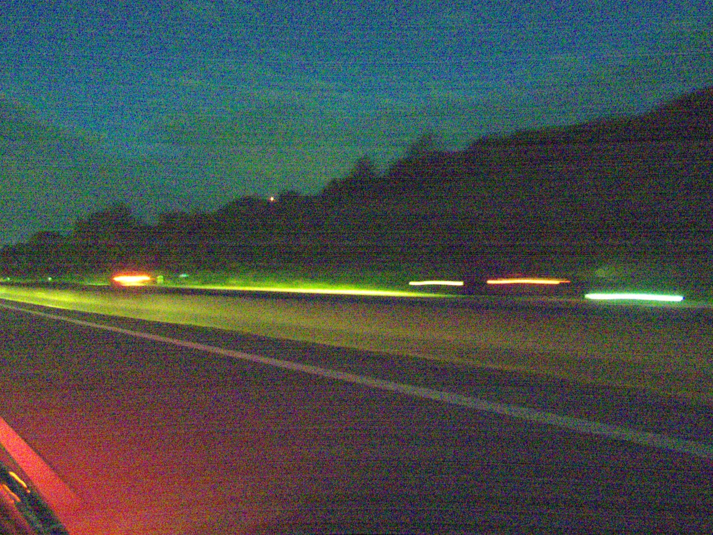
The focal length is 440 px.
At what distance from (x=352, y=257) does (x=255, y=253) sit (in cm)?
1590

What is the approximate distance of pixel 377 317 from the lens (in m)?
8.14

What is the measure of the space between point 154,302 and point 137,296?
1.27 m

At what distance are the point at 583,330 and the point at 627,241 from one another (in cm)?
2367

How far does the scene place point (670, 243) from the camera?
24756mm

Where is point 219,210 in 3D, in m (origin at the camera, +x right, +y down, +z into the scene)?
(-23.41, -9.44, 76.69)

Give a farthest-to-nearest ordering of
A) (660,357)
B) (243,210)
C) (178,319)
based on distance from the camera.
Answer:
(243,210) → (178,319) → (660,357)

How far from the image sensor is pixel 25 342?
397 inches

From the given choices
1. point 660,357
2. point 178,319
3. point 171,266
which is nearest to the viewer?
point 660,357

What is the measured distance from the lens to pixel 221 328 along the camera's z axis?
11.5 meters

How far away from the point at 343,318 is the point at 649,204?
24.0 meters

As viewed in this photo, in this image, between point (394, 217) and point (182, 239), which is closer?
point (394, 217)

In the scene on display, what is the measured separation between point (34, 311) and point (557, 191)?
35.4m

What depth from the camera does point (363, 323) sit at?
27.4ft

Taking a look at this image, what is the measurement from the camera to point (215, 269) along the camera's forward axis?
188 feet

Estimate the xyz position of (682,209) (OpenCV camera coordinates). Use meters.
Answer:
(20.35, -3.51, 27.16)

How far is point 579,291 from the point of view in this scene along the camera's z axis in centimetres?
1659

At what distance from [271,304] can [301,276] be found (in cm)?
3377

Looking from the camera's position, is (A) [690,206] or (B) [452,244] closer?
(A) [690,206]

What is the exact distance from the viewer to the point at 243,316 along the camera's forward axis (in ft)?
36.3

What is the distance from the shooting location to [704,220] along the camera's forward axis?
23.6m

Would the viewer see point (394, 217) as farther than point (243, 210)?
No

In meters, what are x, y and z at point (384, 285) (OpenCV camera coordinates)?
(2.21, 1.32, 34.69)
